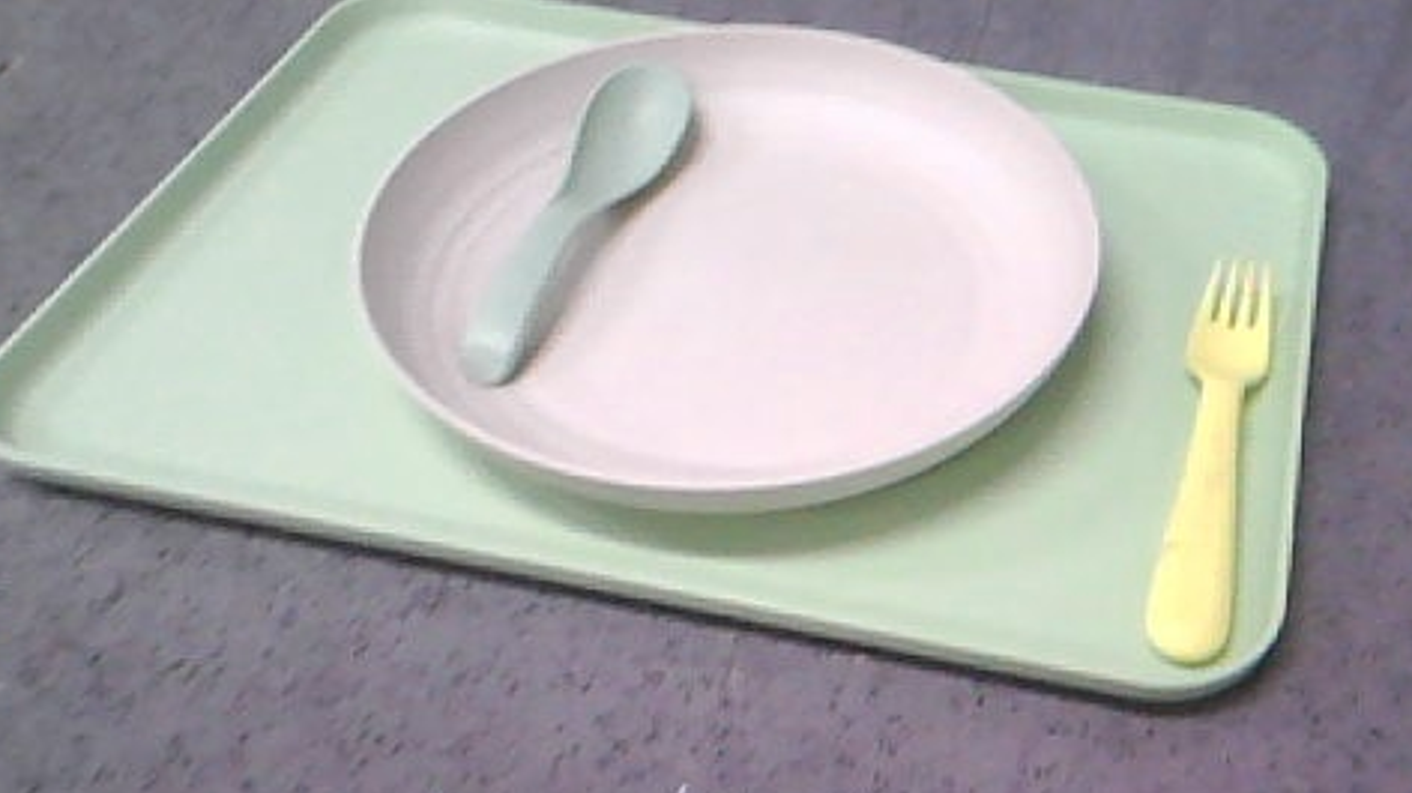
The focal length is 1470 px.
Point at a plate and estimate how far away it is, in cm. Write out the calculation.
Location: (857, 273)
Opposite edges: (360, 269), (1096, 269)
Size in pixels = 1096 - 360 = 736 px
Physical size ≈ 22.1 cm
Depth = focal length * physical size / size in pixels = 1470 * 22.1 / 736 = 44.1 cm
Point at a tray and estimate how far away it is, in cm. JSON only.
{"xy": [207, 372], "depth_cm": 44.8}
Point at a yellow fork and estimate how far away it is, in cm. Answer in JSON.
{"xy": [1192, 591], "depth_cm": 39.0}
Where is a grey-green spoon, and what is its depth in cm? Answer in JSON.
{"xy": [632, 127], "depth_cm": 51.0}
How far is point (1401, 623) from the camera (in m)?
0.398
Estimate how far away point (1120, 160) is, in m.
0.532
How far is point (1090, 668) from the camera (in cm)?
37.3
